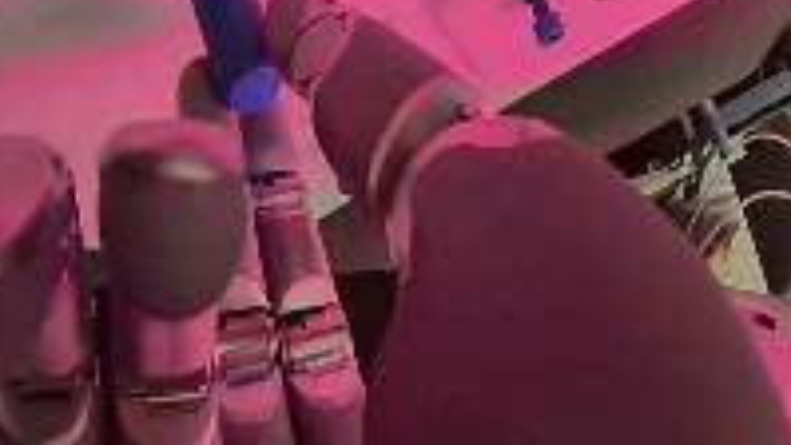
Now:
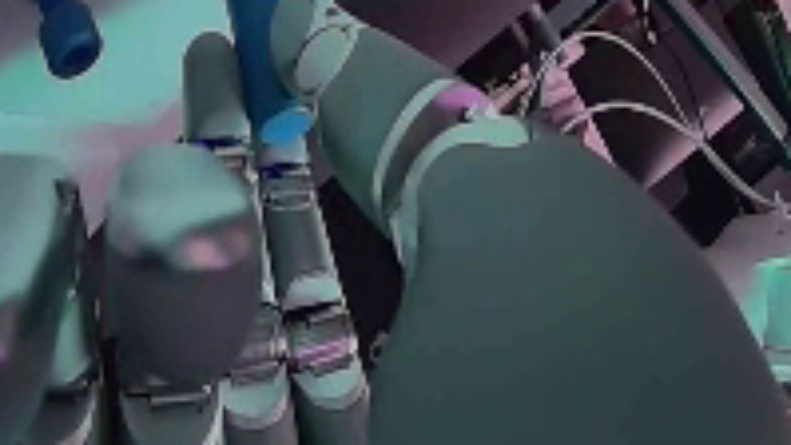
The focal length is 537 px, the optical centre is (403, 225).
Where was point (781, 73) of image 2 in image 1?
out of view
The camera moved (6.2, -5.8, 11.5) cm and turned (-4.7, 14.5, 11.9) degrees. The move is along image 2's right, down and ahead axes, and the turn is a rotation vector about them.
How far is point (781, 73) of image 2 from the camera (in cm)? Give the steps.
In image 1: out of view, so can't triangulate
Estimated depth ≈ 58.0 cm
